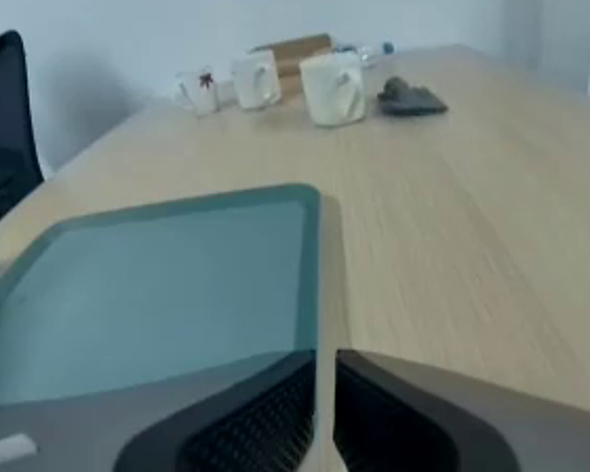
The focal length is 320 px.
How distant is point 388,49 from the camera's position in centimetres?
70.9

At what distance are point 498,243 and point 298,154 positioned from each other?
25.1 cm

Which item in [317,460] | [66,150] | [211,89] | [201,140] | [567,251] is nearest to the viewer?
[317,460]

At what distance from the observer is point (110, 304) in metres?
0.24

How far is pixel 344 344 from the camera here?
6.72 inches

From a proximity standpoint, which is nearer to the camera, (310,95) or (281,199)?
(281,199)

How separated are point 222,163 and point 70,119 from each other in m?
1.03

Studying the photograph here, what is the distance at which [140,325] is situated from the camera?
21.5cm

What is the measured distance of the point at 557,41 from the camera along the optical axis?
2.119ft

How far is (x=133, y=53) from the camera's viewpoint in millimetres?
881

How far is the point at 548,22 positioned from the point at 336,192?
101.1cm

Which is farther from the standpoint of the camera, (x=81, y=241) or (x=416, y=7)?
(x=416, y=7)

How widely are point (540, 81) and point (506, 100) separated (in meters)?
0.15

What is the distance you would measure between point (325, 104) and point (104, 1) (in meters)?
0.94

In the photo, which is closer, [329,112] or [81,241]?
[81,241]

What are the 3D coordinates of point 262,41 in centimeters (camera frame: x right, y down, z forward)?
(-10.9, -57.4, 83.5)

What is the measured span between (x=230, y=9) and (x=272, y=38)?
0.504 ft

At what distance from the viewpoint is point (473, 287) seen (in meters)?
0.17

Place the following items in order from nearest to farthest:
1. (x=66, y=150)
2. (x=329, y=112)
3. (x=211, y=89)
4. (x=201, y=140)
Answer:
(x=329, y=112) → (x=201, y=140) → (x=211, y=89) → (x=66, y=150)

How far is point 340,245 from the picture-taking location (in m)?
0.23

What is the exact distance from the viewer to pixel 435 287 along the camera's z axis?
18.3 cm

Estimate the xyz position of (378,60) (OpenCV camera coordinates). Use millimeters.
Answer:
(210, -456, 721)

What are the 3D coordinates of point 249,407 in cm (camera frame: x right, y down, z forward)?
(-1.2, 4.4, 7.8)
